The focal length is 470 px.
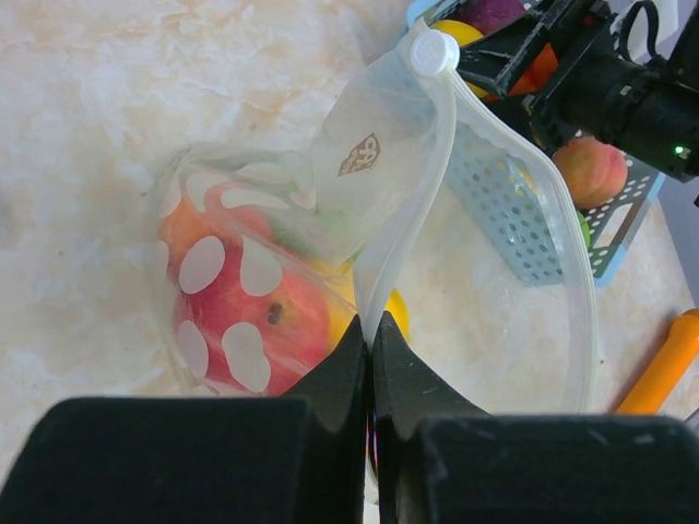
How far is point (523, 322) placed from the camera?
0.47 m

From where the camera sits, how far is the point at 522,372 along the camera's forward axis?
1.513 ft

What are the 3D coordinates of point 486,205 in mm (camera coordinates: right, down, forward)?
(131, -54, 444)

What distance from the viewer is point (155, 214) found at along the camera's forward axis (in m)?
0.33

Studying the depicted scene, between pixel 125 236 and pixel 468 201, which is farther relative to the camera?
pixel 468 201

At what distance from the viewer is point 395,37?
464mm

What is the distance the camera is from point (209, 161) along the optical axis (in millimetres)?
353

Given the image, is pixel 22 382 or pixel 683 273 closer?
pixel 22 382

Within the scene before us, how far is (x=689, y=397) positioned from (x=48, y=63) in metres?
0.76

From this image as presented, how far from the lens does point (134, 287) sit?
31.9 cm

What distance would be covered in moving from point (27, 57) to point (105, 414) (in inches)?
14.58

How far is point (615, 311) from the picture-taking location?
1.799ft

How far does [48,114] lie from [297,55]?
19.8cm

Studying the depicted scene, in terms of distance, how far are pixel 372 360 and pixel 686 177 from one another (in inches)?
12.05

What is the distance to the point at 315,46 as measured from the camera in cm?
42.2

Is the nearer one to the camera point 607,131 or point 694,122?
point 694,122

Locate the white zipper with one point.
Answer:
(430, 176)

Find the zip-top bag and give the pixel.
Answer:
[384, 176]

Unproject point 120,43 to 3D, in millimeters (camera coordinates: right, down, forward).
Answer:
(-164, -158, 345)
